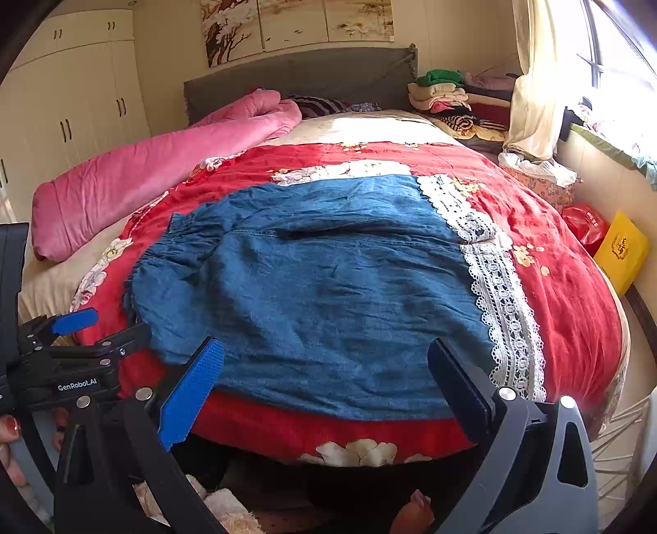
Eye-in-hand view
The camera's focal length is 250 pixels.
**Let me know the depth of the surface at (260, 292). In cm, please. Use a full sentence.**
The range from the camera to the surface at (260, 292) is 24.8 centimetres.

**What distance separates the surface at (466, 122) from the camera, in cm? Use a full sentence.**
The distance between the lens and the surface at (466, 122) is 126.2 centimetres.

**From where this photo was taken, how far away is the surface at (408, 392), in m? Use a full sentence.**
The surface at (408, 392) sits 0.176 metres from the camera.

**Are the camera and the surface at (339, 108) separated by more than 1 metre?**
Yes.

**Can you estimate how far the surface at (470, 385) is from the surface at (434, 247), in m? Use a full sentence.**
In the real scene, the surface at (434, 247) and the surface at (470, 385) are separated by 0.221 metres, point to point.

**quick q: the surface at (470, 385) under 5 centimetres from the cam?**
No.

